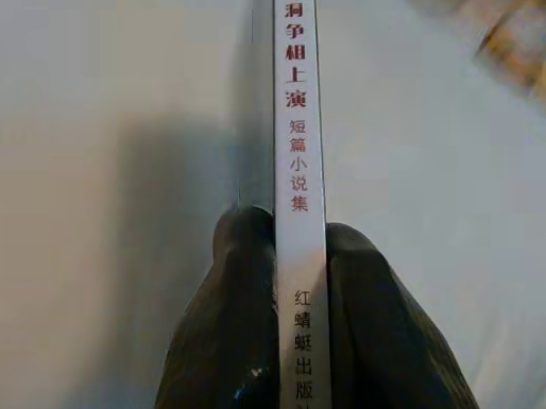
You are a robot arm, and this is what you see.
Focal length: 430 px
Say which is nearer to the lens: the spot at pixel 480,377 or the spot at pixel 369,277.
spot at pixel 369,277

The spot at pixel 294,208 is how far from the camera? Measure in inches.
3.2

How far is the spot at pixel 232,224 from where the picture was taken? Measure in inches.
3.4

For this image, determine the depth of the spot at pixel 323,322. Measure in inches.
2.9

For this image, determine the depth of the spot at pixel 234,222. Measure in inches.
3.4

